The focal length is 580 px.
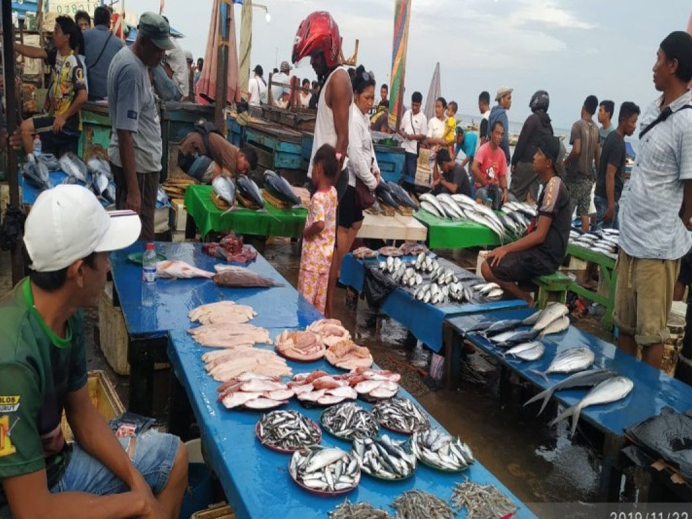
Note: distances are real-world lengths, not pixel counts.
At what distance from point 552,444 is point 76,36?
719 cm

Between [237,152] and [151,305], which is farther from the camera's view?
[237,152]

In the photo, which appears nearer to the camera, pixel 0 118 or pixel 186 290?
pixel 186 290

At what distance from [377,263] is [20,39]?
1242 cm

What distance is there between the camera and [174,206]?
7.98 meters

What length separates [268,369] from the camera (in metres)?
3.24

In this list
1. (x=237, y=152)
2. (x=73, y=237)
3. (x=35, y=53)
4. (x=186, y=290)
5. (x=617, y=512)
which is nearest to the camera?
(x=73, y=237)

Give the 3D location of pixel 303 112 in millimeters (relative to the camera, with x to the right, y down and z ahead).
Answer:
(-805, -2814, 11075)

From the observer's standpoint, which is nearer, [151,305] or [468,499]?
[468,499]

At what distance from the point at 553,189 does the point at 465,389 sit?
214cm

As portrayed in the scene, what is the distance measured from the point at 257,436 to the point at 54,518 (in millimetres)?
879

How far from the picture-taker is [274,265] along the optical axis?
327 inches

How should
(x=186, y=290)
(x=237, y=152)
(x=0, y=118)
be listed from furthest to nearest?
(x=237, y=152)
(x=0, y=118)
(x=186, y=290)

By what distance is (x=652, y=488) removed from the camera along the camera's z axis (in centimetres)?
321

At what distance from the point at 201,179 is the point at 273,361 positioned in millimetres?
5090

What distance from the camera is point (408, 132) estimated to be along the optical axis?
42.8ft

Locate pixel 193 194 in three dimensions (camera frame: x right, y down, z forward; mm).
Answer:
(-1881, -806, 7182)

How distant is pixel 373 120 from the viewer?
15.0m

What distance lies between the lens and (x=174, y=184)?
8.94m

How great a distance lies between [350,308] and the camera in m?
7.16

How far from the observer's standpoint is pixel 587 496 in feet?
13.2

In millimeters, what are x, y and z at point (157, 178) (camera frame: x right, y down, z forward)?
(-1868, -809, 5791)

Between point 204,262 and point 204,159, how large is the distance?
9.61 feet
